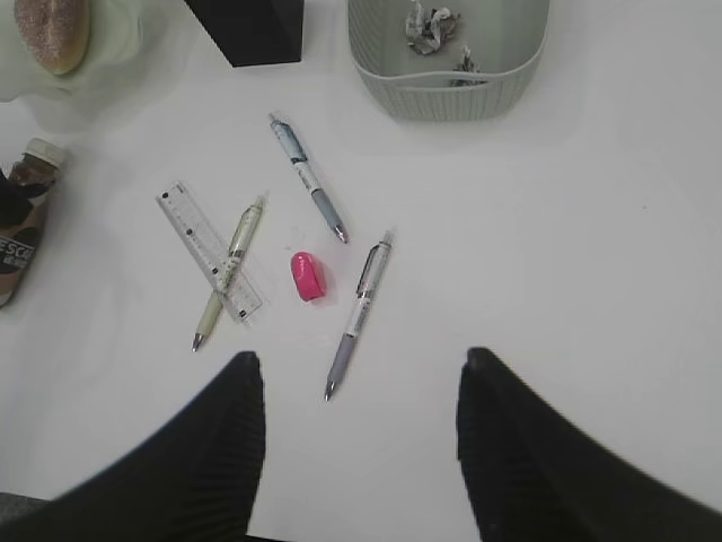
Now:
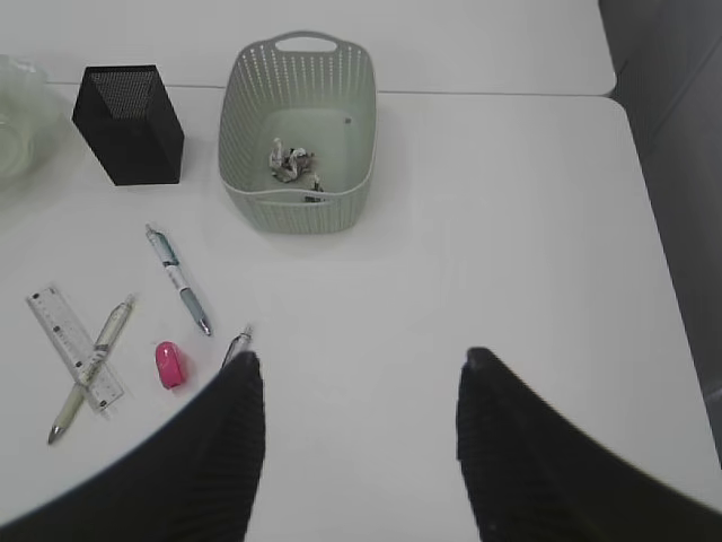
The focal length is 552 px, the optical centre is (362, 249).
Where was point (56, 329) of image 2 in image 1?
[189, 232]
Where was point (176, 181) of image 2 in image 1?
[298, 59]
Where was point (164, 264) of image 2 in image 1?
[292, 161]
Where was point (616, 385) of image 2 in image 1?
out of view
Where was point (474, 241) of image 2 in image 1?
[674, 125]
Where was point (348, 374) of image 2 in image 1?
[504, 292]
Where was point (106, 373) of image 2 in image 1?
[243, 281]
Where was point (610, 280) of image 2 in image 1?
out of view
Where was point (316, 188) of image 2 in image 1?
[467, 63]
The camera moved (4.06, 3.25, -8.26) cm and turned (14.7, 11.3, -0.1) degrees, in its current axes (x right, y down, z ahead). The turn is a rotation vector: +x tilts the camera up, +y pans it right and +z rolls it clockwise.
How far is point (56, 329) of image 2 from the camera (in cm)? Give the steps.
In image 1: (189, 232)
Lens distortion: small
With the camera's turn undone = (189, 232) rotated by (-14.7, -11.3, 0.1) degrees = (52, 381)
Disparity in y = 381 - 329 = 52 px
Pixels from centre = 381 - 249 = 132 px
Depth = (focal length * move down - pixels from centre * move ahead) / disparity = (552 * 3.25 - 132 * (-8.26)) / 52 = (1794 - (-1090.32)) / 52 = 2884.32 / 52 = 55.5 cm
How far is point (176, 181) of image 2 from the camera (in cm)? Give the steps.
In image 1: (298, 59)
Lens distortion: small
With the camera's turn undone = (298, 59) rotated by (-14.7, -11.3, 0.1) degrees = (190, 203)
Disparity in y = 203 - 181 = 22 px
Pixels from centre = 203 - 249 = -46 px
Depth = (focal length * move down - pixels from centre * move ahead) / disparity = (552 * 3.25 - (-46) * (-8.26)) / 22 = (1794 - 379.96) / 22 = 1414.04 / 22 = 64.3 cm
